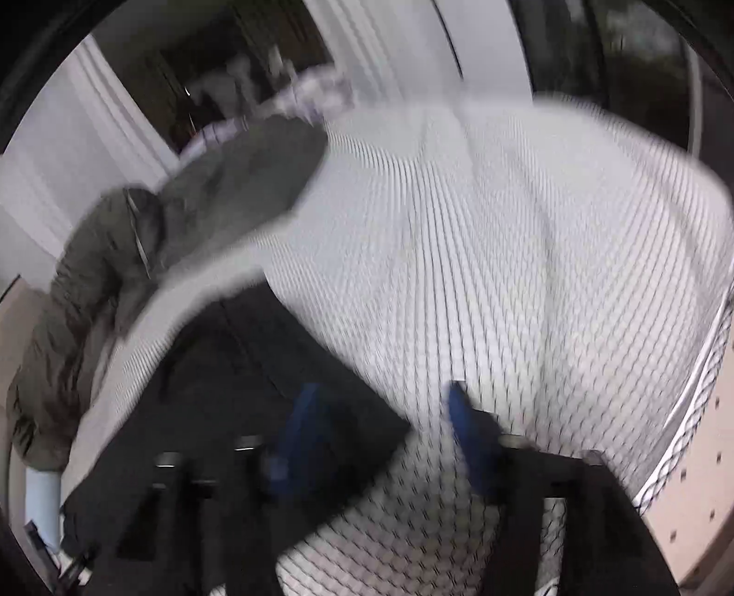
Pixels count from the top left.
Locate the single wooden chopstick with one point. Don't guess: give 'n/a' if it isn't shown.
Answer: n/a
